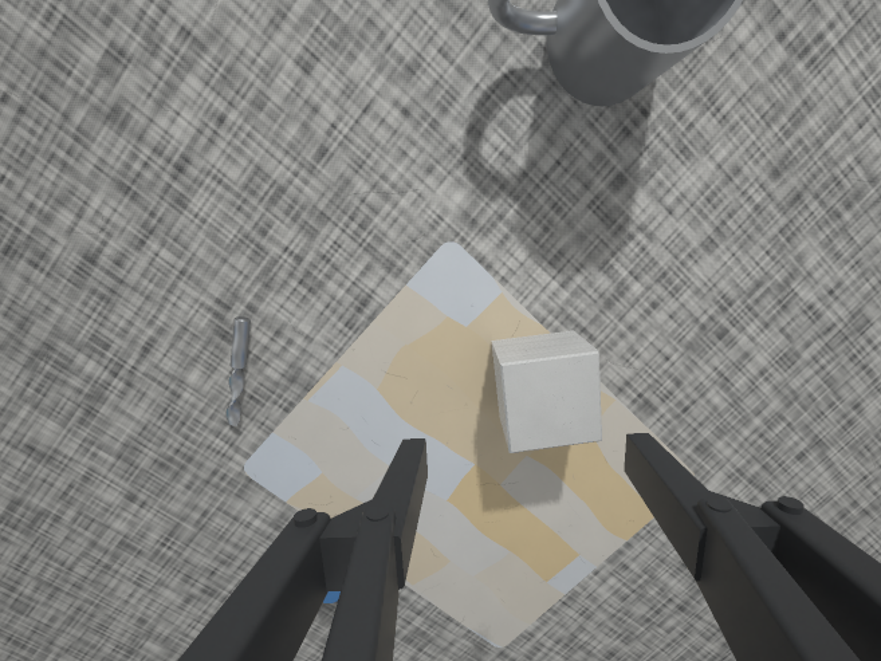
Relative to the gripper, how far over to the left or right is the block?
2.5 centimetres to the right
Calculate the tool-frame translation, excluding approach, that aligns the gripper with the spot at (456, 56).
2.6 centimetres to the left / 16.4 centimetres up
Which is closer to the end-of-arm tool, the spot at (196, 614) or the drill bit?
The drill bit
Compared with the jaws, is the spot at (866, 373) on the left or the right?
Right
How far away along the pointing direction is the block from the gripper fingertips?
Around 11.2 centimetres
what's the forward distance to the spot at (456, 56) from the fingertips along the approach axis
Around 16.1 centimetres
